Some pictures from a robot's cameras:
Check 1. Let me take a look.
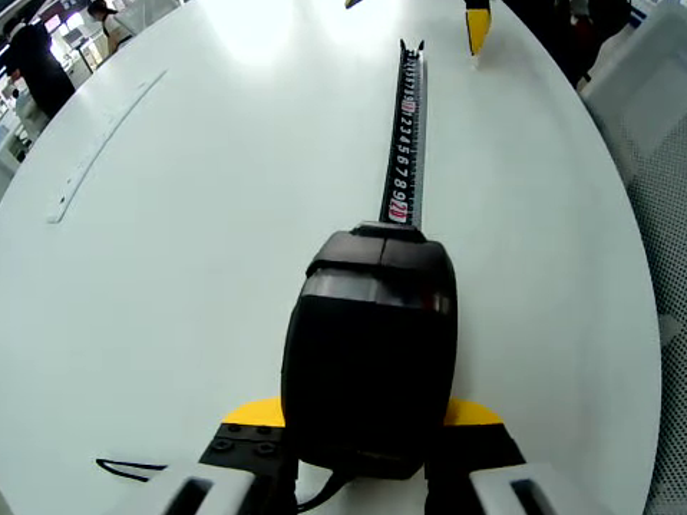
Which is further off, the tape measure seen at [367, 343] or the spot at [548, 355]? the spot at [548, 355]
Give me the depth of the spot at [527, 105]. 216 mm
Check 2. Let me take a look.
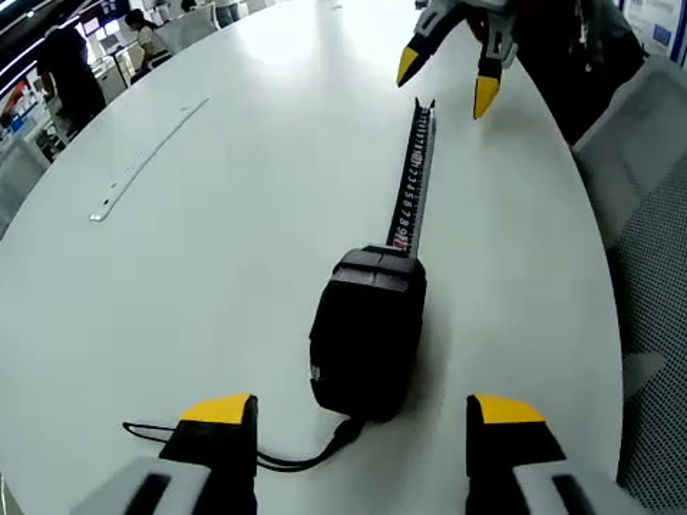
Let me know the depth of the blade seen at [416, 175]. 260 mm
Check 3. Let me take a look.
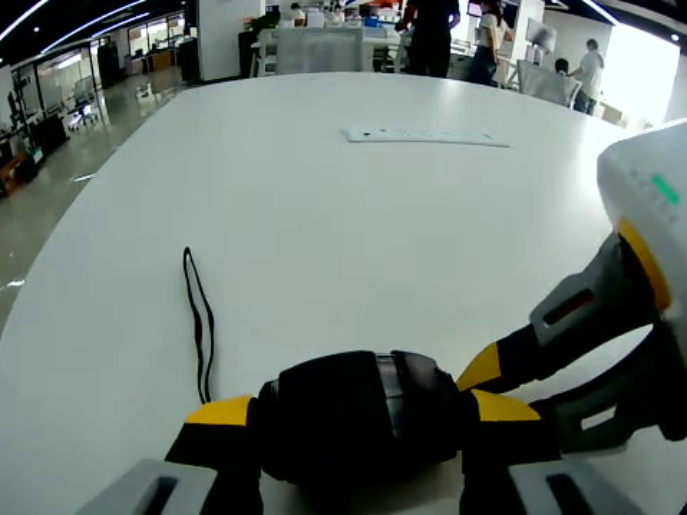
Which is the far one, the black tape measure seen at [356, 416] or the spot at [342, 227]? the spot at [342, 227]
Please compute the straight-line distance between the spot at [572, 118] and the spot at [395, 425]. 1247 mm
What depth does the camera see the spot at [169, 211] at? 295 mm
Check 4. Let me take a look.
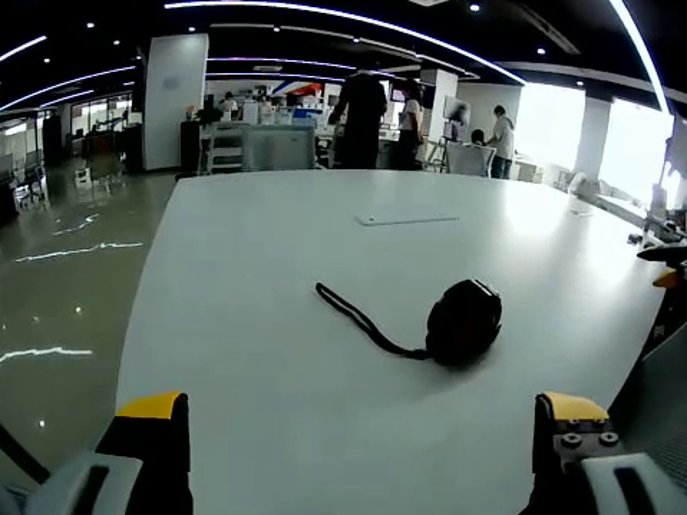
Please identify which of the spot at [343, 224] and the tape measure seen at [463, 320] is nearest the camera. the tape measure seen at [463, 320]
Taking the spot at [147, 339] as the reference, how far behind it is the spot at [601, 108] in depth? 3089 mm
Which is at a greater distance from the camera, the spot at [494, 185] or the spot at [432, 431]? the spot at [494, 185]
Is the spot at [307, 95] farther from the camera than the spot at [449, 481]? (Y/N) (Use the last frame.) Y
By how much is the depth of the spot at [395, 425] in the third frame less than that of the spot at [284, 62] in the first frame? 210 mm
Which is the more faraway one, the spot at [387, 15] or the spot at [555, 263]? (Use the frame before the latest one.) the spot at [387, 15]
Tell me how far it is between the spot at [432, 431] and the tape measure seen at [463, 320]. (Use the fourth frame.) 115 mm
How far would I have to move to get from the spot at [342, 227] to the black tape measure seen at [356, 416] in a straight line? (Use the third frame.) 208 mm
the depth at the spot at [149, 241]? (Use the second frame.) 271 mm
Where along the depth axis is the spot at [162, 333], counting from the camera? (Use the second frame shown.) 210 mm
